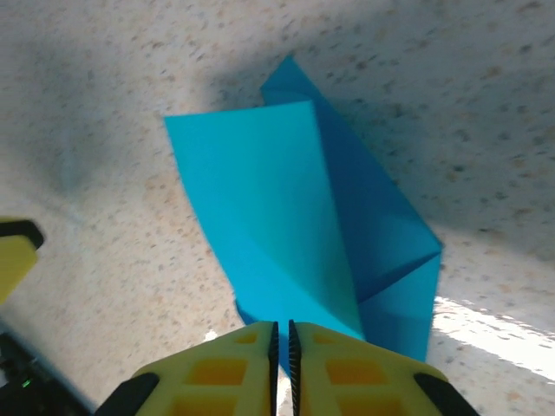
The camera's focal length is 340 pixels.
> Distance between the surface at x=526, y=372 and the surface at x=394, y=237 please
2.5 inches or so.
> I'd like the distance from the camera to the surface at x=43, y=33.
It's about 8.7 inches away.
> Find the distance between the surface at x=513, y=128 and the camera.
It's roughly 3.9 inches from the lens.
